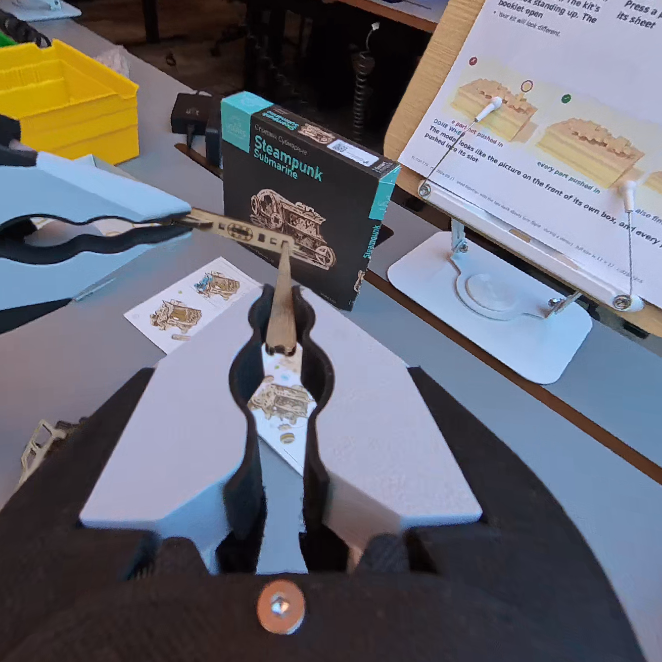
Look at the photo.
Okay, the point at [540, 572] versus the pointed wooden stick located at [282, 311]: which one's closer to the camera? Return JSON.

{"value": "point at [540, 572]"}

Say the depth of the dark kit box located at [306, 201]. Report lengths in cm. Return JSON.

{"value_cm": 40.7}

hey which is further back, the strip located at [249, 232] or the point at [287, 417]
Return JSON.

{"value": "point at [287, 417]"}

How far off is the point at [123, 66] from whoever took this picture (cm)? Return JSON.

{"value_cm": 74.7}

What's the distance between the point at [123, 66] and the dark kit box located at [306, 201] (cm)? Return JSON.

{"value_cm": 64.4}

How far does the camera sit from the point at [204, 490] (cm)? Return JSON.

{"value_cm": 6.6}

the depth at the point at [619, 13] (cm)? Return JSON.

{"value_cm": 31.9}

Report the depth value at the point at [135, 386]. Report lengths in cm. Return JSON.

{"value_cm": 8.6}

